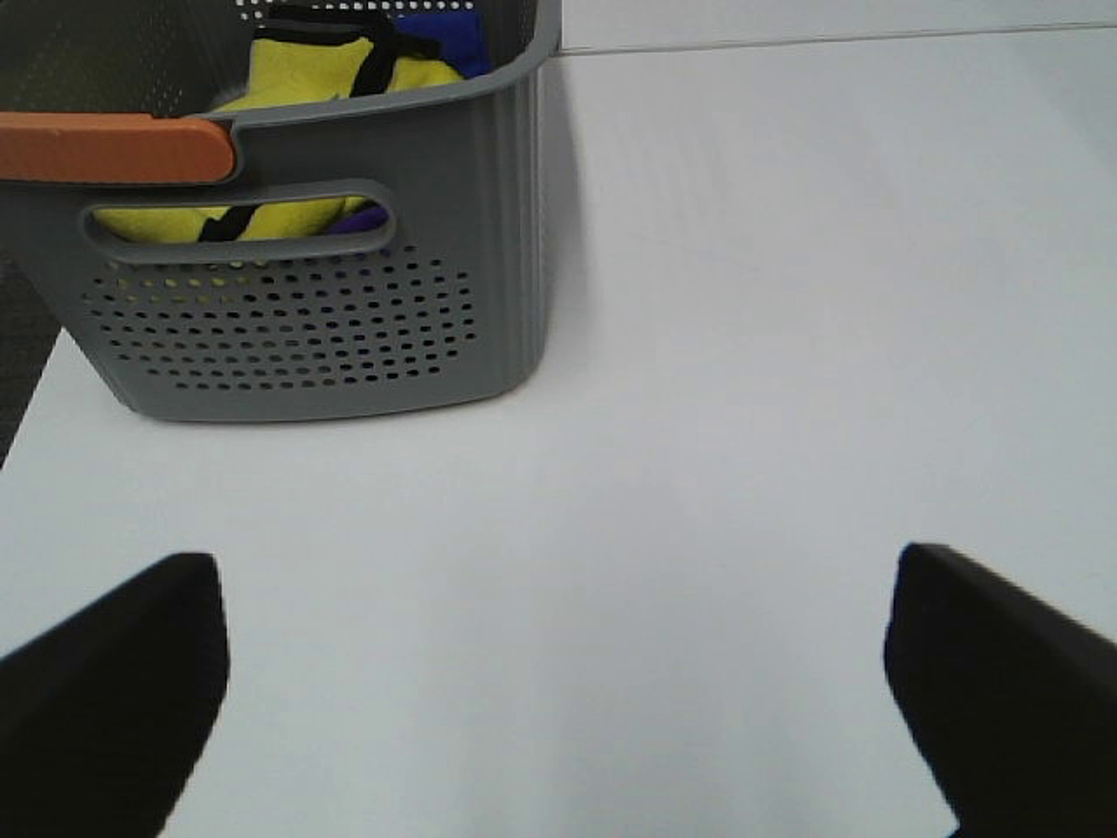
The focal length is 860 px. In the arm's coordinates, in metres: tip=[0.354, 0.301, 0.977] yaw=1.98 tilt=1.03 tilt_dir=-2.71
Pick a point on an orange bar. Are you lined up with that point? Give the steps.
Orange bar: at (114, 147)
Going straight down, the gripper lands: below the image
Gap right in the image ≈ -0.145 m
Gap up in the image ≈ 0.188 m
Image right, in the arm's axes = (cos(yaw), sin(yaw)) = (cos(1.98), sin(1.98)) = (-0.398, 0.917)
Image up, in the arm's axes = (-sin(yaw), cos(yaw)) = (-0.917, -0.398)
Move = gap right × image right + gap up × image up = -0.145 × (-0.398, 0.917) + 0.188 × (-0.917, -0.398) = (-0.115, -0.208) m
New position = tip + move = (0.354, 0.301) + (-0.115, -0.208) = (0.239, 0.093) m
Length of the move = √((-0.115)² + (-0.208)²) = 0.238 m
Lined up (within 0.02 m)? 0.238 ≥ 0.02, so no
